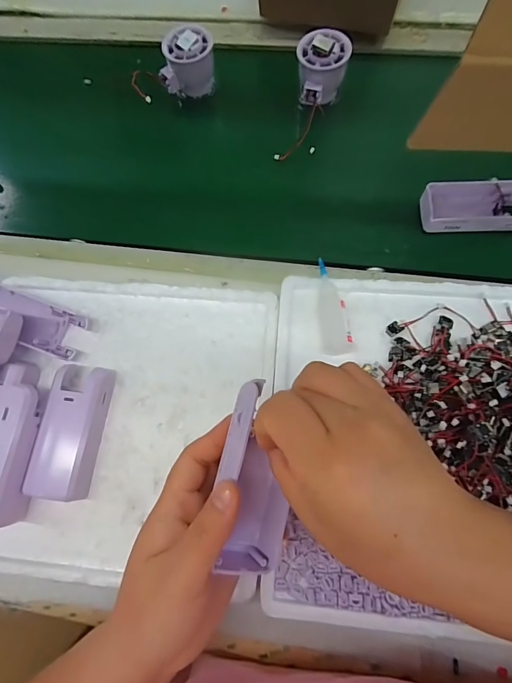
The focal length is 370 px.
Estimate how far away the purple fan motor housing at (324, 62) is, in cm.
41.3
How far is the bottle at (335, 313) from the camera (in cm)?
33.1
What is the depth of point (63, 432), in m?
0.296
